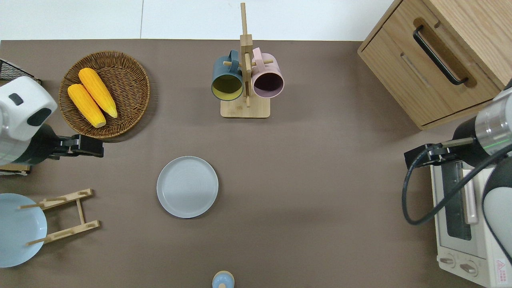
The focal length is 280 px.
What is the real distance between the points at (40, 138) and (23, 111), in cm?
6.2
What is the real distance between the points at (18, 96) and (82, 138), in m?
0.112
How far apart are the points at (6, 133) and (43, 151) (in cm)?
7.7
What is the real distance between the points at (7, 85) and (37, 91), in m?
0.039
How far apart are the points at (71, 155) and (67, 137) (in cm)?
3.1
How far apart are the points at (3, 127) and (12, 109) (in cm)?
3.0
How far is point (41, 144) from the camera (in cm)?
42.6
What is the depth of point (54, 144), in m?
0.451
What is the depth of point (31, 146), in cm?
41.0
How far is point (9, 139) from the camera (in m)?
0.365
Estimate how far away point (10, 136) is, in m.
0.365
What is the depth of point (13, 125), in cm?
36.6
